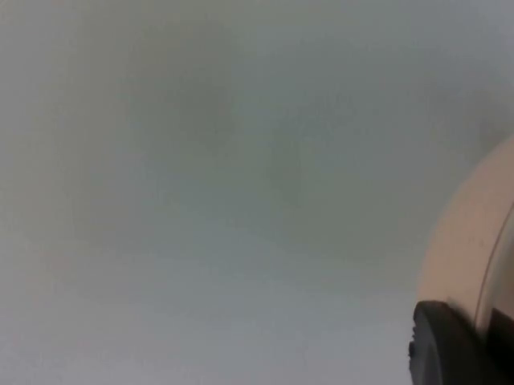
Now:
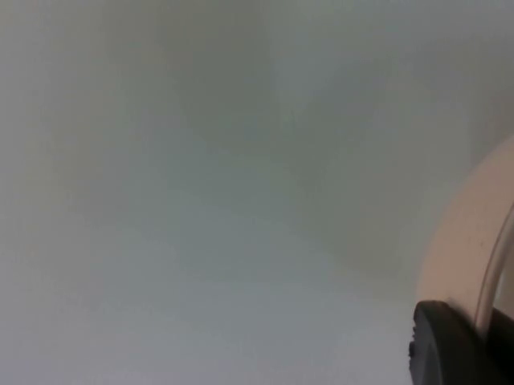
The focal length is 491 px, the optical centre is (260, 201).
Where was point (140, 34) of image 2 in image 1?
[172, 96]
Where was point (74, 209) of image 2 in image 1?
[113, 242]
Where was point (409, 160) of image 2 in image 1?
[398, 195]
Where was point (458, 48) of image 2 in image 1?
[433, 104]
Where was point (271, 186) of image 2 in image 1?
[282, 219]
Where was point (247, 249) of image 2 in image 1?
[263, 273]
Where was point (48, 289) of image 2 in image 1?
[88, 314]
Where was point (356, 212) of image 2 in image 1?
[355, 239]
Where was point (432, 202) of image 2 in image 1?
[418, 230]
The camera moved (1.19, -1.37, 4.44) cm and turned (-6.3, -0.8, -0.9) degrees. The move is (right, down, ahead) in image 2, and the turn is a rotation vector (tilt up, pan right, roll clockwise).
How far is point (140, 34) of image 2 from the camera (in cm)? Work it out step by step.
In image 1: (172, 96)
Lens distortion: small
Without the rotation = (172, 96) rotated by (6.3, 0.8, 0.9) degrees = (179, 37)
Shift in x = 179 - 140 = 39 px
Pixels from centre = 179 - 260 = -81 px
Depth = (focal length * move right - pixels from centre * move ahead) / shift = (491 * 1.19 - (-81) * 4.44) / 39 = (584.29 - (-359.64)) / 39 = 943.93 / 39 = 24.2 cm
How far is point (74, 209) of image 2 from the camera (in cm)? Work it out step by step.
In image 1: (113, 242)
Lens distortion: small
Without the rotation = (113, 242) rotated by (6.3, 0.8, 0.9) degrees = (121, 186)
Shift in x = 121 - 74 = 47 px
Pixels from centre = 121 - 260 = -139 px
Depth = (focal length * move right - pixels from centre * move ahead) / shift = (491 * 1.19 - (-139) * 4.44) / 47 = (584.29 - (-617.16)) / 47 = 1201.45 / 47 = 25.6 cm
